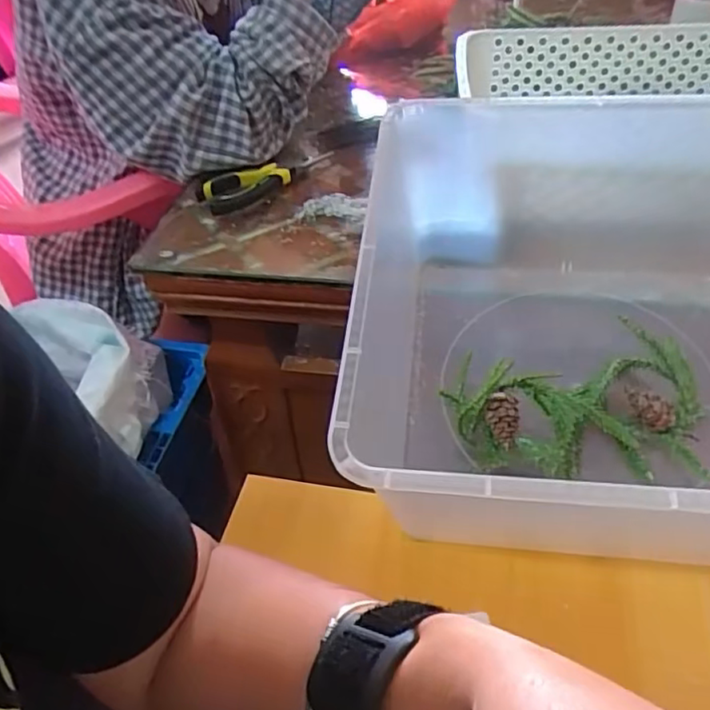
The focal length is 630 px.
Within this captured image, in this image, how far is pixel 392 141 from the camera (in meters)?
0.485

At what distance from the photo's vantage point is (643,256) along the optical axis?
52.2cm

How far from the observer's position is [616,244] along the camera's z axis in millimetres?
523

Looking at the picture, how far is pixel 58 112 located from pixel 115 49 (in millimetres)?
207

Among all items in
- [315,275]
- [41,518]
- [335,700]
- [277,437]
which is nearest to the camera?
[335,700]

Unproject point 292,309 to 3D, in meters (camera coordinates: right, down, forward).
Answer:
(-0.060, -0.043, 0.594)

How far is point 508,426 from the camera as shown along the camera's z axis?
0.418 m

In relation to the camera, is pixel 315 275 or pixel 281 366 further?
pixel 281 366

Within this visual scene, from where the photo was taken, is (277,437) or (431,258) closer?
(431,258)

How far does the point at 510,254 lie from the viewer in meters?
0.542

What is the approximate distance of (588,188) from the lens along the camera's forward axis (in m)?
0.483

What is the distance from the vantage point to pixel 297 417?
715 mm

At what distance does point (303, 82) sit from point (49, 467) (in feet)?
1.913

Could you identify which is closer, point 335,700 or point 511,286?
point 335,700

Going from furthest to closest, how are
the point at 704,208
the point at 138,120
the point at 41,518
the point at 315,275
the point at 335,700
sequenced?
the point at 138,120, the point at 315,275, the point at 704,208, the point at 41,518, the point at 335,700

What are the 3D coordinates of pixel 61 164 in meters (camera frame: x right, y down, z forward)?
(-0.412, -0.268, 0.880)

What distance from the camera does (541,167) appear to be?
1.561 ft

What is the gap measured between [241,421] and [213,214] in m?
0.260

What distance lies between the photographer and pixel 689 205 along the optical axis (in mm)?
484

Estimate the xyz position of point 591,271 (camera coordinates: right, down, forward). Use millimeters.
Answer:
(202, -72, 536)

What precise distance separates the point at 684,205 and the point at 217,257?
399 millimetres

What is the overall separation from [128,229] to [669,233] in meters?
0.677

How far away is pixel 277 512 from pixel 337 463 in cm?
16.5
